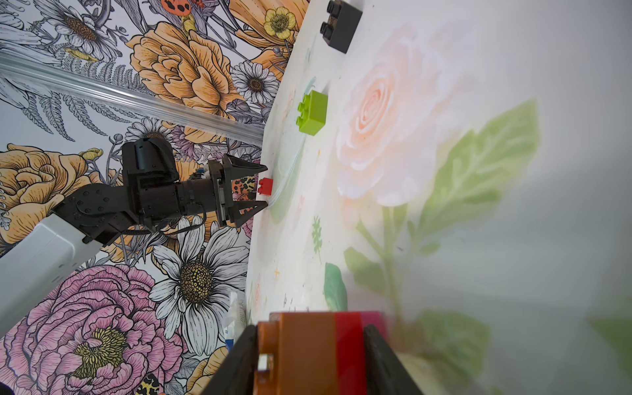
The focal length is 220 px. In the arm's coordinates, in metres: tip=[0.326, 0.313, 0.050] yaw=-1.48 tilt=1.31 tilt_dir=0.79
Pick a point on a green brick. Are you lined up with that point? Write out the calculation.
Green brick: at (313, 113)
Where the gripper would land, going straight down: (393, 328)
Gap right in the picture ≈ -0.072 m
Gap up in the picture ≈ 0.183 m
Picture right, in the arm's axes = (cos(yaw), sin(yaw)) = (cos(-1.48), sin(-1.48)) = (0.091, -0.996)
Picture up, in the arm's axes = (-sin(yaw), cos(yaw)) = (0.996, 0.091)
Move = gap right × picture right + gap up × picture up = -0.072 × (0.091, -0.996) + 0.183 × (0.996, 0.091) = (0.176, 0.088) m
Target = tip + move = (0.326, 0.313) + (0.176, 0.088) = (0.502, 0.401) m
Length of the move = √(0.176² + 0.088²) = 0.197 m
Lined up (within 0.02 m)? 0.197 ≥ 0.02, so no
